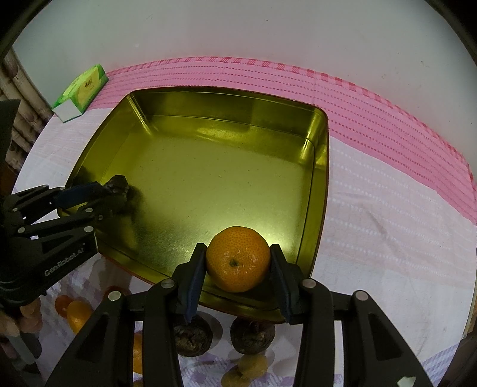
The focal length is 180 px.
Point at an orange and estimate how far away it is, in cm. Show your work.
Location: (237, 255)
Opposite edges: (206, 259), (269, 259)
Apparent size = 269 − 206 = 63 px
Physical size ≈ 3.7 cm
Distance = focal length × physical size / apparent size = 180 × 3.7 / 63 = 10.6 cm
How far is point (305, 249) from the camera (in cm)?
12.5
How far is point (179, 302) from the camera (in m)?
0.068
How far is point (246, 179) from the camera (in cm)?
17.3
